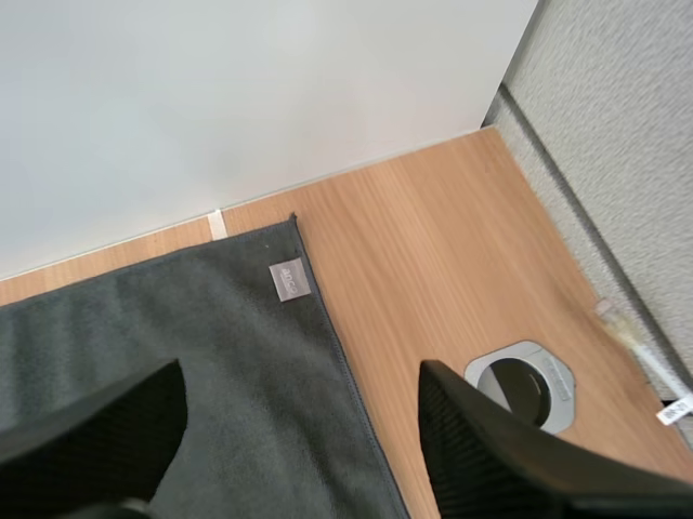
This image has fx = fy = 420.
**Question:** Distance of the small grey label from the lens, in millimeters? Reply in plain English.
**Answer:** 332 millimeters or so.

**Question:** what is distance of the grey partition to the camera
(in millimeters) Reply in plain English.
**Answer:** It's roughly 279 millimeters from the lens.

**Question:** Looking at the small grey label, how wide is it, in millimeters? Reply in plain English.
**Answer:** About 24 millimeters, judging by the image.

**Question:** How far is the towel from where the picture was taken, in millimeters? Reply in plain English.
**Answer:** 315 millimeters from the camera.

